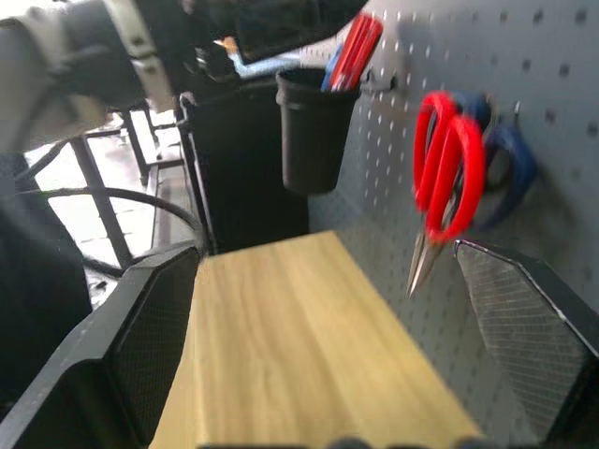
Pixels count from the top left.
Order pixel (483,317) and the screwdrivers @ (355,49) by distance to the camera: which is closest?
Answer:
pixel (483,317)
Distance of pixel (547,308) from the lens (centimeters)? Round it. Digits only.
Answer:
7
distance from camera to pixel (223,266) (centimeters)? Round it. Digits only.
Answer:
54
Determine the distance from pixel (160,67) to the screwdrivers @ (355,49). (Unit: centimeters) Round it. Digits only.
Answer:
18
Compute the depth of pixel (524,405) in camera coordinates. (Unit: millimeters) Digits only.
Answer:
76
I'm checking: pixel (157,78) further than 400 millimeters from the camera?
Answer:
No.
